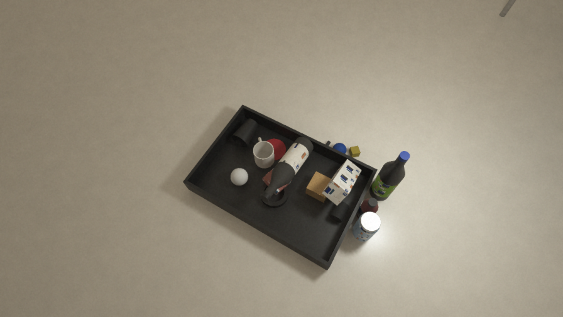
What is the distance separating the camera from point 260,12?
169.6 cm

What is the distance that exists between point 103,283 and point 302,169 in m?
0.810

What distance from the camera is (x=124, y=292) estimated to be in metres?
1.083

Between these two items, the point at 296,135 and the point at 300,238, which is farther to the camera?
the point at 296,135

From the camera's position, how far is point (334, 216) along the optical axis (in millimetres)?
1140

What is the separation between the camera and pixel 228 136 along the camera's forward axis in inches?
52.23

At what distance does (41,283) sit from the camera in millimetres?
1100

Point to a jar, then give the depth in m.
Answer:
(366, 226), 1.030 m

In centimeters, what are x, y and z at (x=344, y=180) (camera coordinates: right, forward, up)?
(21.6, 109.7, -7.4)

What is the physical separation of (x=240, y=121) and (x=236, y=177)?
28.7 centimetres

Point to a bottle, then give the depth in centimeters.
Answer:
(288, 166), 113.5 centimeters

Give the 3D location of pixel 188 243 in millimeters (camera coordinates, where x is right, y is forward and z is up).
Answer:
(-335, 1153, -305)

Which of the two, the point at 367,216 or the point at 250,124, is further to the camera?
the point at 250,124

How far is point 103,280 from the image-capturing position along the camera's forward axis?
110.0cm

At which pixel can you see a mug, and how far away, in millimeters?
(264, 153), 1302 millimeters

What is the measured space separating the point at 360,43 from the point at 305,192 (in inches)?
33.14

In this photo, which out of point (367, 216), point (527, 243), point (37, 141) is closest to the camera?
point (367, 216)

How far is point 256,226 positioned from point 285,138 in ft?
1.302

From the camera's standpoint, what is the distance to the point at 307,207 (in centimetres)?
120.3

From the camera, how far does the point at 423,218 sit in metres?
1.181
